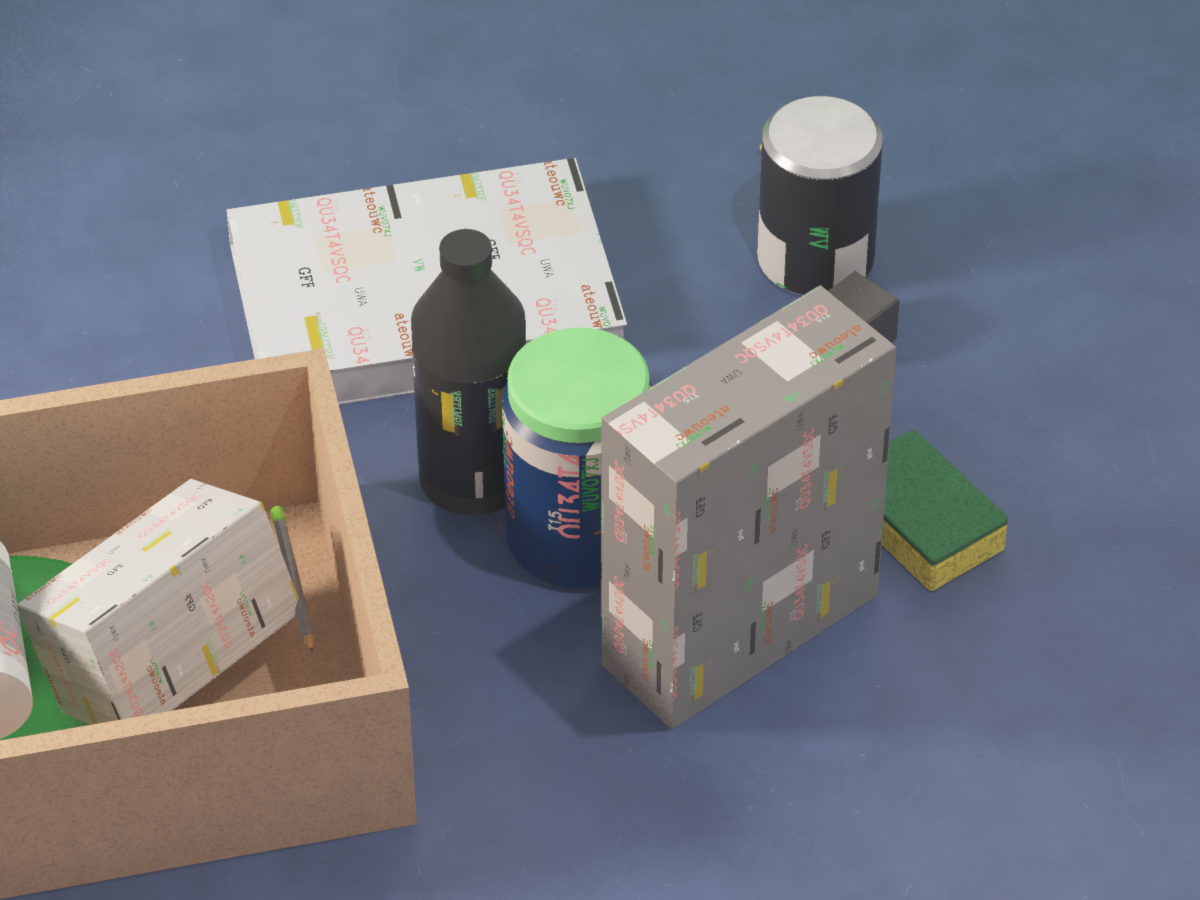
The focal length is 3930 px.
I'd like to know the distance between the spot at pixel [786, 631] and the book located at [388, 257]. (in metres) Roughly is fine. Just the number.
0.4
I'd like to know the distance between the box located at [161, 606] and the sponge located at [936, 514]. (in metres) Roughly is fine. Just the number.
0.5
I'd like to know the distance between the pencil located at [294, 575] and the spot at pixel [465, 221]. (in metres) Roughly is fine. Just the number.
0.3
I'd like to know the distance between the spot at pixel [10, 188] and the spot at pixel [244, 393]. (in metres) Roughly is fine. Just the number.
0.4
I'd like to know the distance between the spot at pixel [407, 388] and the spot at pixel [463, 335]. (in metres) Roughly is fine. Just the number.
0.2
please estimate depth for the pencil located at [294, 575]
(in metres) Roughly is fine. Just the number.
2.2
